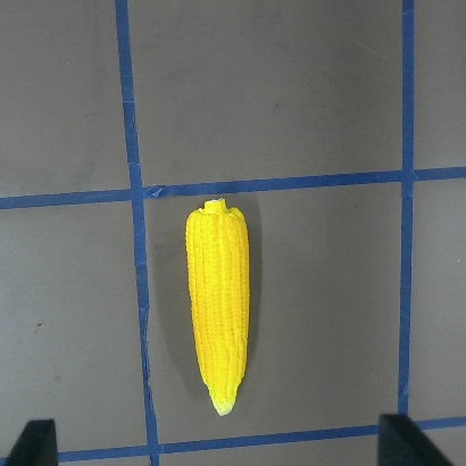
Q: Is the separation between the corn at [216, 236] and the tool tip below 600 millimeters? Reply YES or NO.
A: YES
